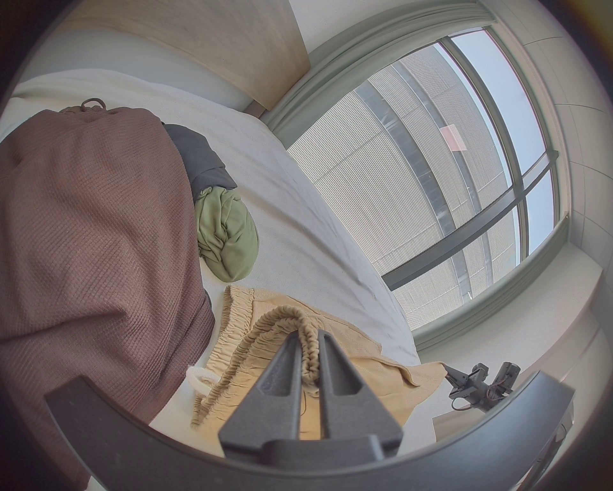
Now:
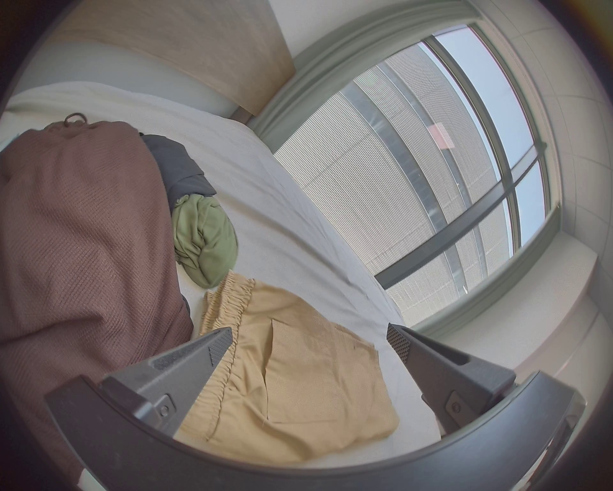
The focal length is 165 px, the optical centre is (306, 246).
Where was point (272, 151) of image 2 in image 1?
[285, 146]
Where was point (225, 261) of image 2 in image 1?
[247, 256]
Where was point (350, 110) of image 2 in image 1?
[363, 109]
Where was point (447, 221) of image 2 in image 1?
[456, 225]
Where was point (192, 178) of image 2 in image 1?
[215, 171]
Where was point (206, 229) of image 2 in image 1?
[230, 222]
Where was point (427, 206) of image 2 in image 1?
[436, 208]
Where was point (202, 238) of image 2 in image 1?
[226, 232]
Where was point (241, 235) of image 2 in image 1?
[259, 230]
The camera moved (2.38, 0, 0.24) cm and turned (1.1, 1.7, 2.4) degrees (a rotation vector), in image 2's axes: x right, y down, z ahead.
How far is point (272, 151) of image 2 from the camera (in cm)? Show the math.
Same point in image 1: (285, 146)
Lens distortion: too large to triangulate
Estimated depth: about 97.6 cm
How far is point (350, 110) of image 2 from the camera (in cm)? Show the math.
Same point in image 1: (363, 109)
Lens distortion: too large to triangulate
Estimated depth: about 89.6 cm
